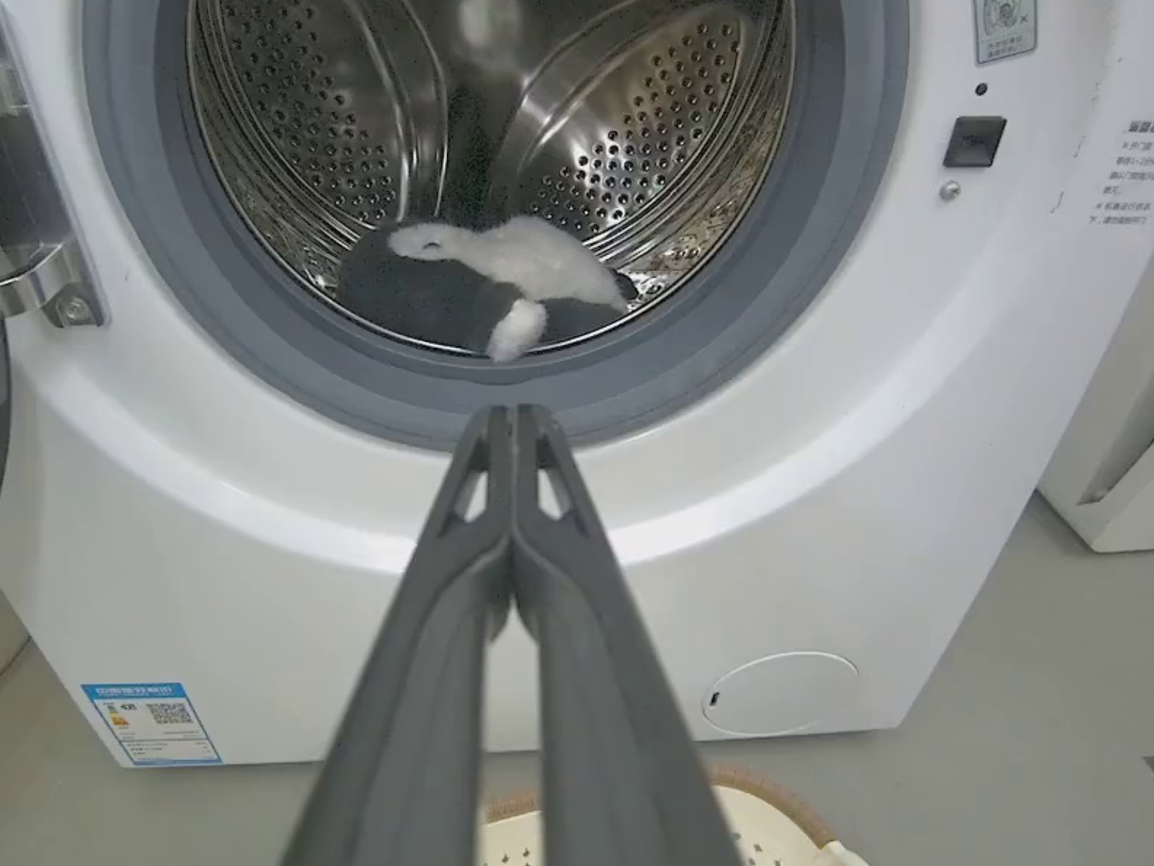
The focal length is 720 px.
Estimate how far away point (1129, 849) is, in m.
0.507
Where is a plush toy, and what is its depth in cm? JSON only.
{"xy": [498, 291], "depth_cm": 47.4}
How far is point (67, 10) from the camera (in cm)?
26.9
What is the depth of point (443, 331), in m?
0.462
